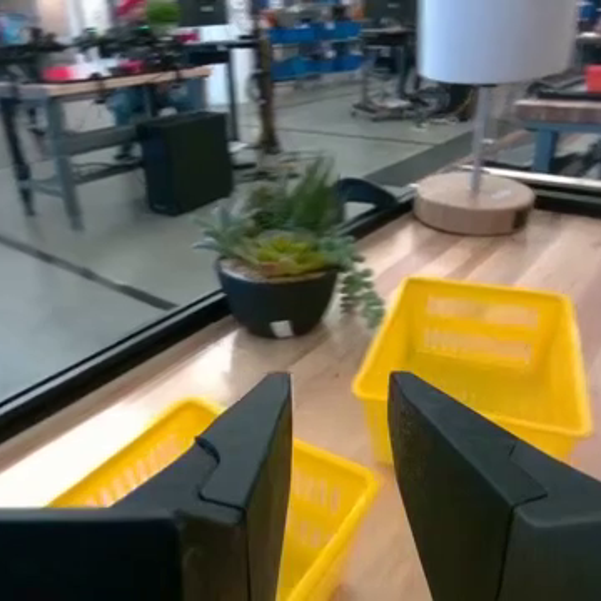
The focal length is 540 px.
The gap between the jaw tips and the yellow basket located at <333, 484> is about 139 millimetres.
The left/right gap between the gripper fingers and the small green plant located at <277, 234> measures 27 millimetres to the left.
The small green plant located at <277, 234> lies ahead of the gripper tips, along the gripper axis, by 328 millimetres.
